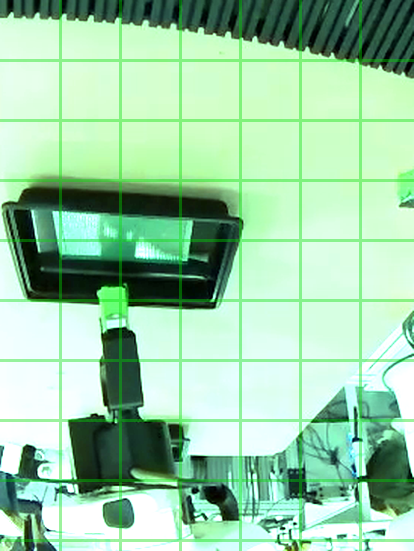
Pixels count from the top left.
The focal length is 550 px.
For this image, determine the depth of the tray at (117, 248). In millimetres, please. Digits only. 497
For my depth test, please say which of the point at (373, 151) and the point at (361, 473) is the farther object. point at (361, 473)
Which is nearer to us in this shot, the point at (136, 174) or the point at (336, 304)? point at (136, 174)
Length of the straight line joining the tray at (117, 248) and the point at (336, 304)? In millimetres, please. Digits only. 245
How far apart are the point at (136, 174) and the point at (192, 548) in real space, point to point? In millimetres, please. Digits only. 304
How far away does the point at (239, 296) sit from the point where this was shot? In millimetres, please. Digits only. 567
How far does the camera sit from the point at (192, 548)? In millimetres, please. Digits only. 409
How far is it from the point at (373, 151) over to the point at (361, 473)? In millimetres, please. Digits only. 2561
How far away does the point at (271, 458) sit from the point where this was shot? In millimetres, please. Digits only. 2878
